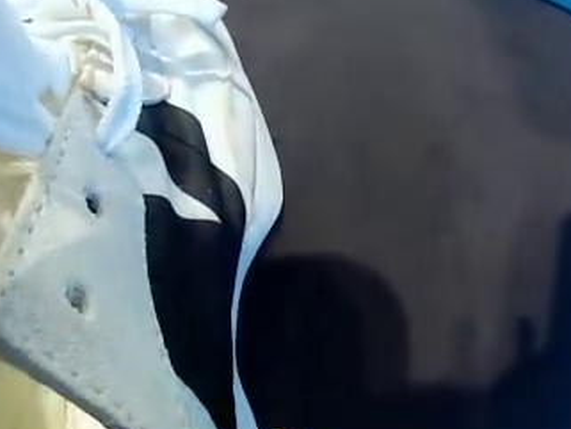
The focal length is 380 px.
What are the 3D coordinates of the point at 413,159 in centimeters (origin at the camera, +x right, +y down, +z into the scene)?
(6.0, -2.7, 16.7)

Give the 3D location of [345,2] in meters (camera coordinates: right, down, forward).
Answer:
(0.040, -0.128, 0.198)

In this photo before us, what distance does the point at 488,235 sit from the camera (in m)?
0.158

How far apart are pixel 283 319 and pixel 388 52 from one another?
5.88 inches

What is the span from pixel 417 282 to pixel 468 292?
0.087 feet

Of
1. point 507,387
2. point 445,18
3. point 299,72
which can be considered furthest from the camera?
point 445,18

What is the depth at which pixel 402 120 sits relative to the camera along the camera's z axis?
173 mm

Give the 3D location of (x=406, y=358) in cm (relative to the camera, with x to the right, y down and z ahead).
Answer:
(5.1, 5.6, 14.0)

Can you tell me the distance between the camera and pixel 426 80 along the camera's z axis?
0.182 metres

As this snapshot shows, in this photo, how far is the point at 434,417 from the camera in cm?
13.4

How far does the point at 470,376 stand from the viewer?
0.139 metres

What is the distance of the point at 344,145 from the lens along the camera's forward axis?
6.57 inches

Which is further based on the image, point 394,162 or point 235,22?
point 235,22

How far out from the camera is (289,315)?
5.64 inches

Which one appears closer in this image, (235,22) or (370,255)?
(370,255)

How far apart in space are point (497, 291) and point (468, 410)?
0.179 ft

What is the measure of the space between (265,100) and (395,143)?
63 mm

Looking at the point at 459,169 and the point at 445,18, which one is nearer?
the point at 459,169

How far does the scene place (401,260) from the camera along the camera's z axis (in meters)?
0.152

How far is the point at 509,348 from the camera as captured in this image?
0.472 ft

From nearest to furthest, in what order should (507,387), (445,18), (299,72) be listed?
1. (507,387)
2. (299,72)
3. (445,18)

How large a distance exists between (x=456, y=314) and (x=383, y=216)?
0.053 m

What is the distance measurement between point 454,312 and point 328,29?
0.508 ft
